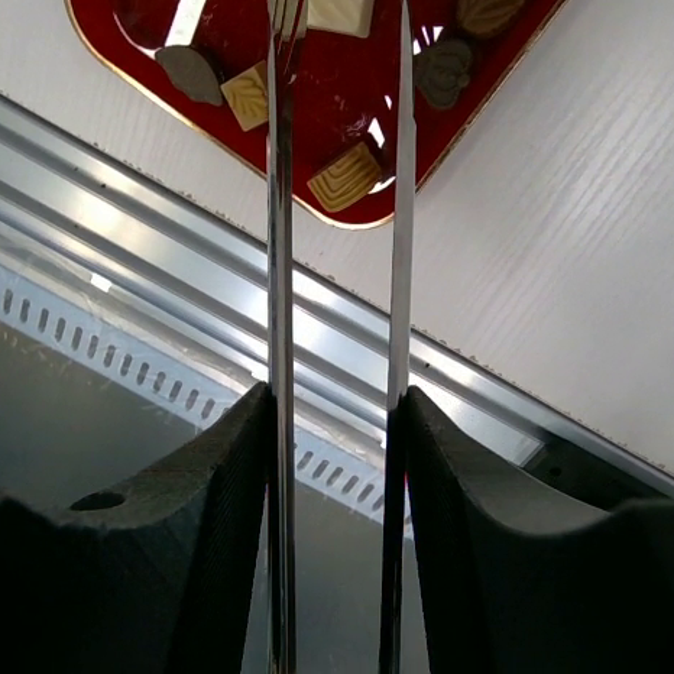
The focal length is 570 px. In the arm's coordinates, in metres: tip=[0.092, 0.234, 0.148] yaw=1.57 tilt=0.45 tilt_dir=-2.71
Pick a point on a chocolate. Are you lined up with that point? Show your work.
Chocolate: at (492, 2)
Spot straight below the gripper: (399, 237)
Error right in the image ~ 0.031 m
Error up in the image ~ 0.097 m
Image right, in the arm's axes = (cos(yaw), sin(yaw)) = (cos(1.57), sin(1.57)) = (0.001, 1.000)
Image up, in the arm's axes = (-sin(yaw), cos(yaw)) = (-1.000, 0.001)
Move = error right * image right + error up * image up = 0.031 * (0.001, 1.000) + 0.097 * (-1.000, 0.001) = (-0.097, 0.031) m
New position = tip + move = (0.092, 0.234) + (-0.097, 0.031) = (-0.005, 0.265) m
Distance to move = sqrt((-0.097)**2 + 0.031**2) = 0.102 m
Lined up (within 0.02 m)? 0.102 >= 0.02, so no
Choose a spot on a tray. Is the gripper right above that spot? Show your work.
Tray: at (125, 19)
Spot straight below the gripper: (399, 237)
Error right in the image ~ -0.121 m
Error up in the image ~ 0.092 m
Image right, in the arm's axes = (cos(yaw), sin(yaw)) = (cos(1.57), sin(1.57)) = (0.001, 1.000)
Image up, in the arm's axes = (-sin(yaw), cos(yaw)) = (-1.000, 0.001)
Move = error right * image right + error up * image up = -0.121 * (0.001, 1.000) + 0.092 * (-1.000, 0.001) = (-0.092, -0.121) m
New position = tip + move = (0.092, 0.234) + (-0.092, -0.121) = (0.000, 0.113) m
Distance to move = sqrt((-0.092)**2 + (-0.121)**2) = 0.152 m
Lined up (within 0.02 m)? 0.152 >= 0.02, so no
